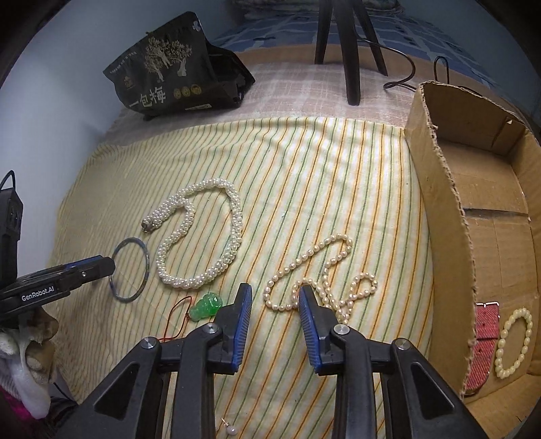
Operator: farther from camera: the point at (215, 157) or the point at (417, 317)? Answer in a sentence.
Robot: That would be the point at (215, 157).
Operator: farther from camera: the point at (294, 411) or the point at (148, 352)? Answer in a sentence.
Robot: That would be the point at (294, 411).
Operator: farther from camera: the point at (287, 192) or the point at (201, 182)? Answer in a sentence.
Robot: That would be the point at (201, 182).
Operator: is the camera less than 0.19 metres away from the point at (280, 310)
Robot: Yes.
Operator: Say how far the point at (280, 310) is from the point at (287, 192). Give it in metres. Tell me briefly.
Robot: 0.088 metres or so.
